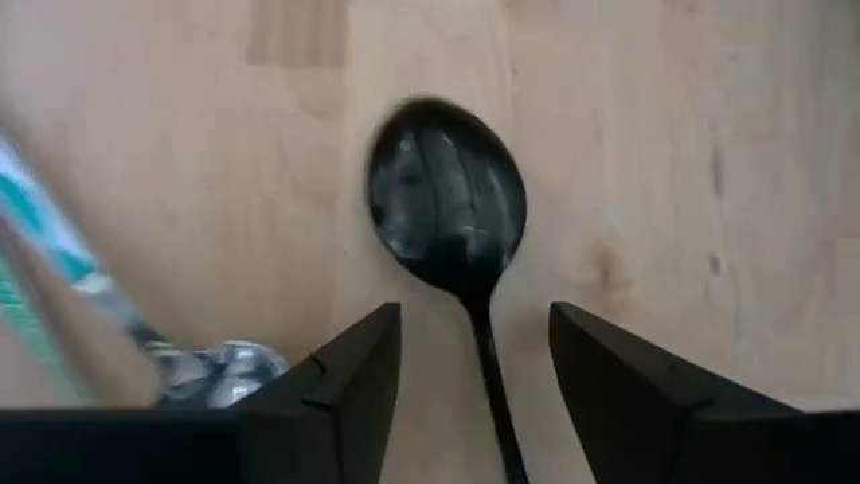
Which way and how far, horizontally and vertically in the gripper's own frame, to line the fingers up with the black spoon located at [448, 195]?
7 millimeters left; 29 millimeters up.
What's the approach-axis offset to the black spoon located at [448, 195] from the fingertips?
9 millimeters.
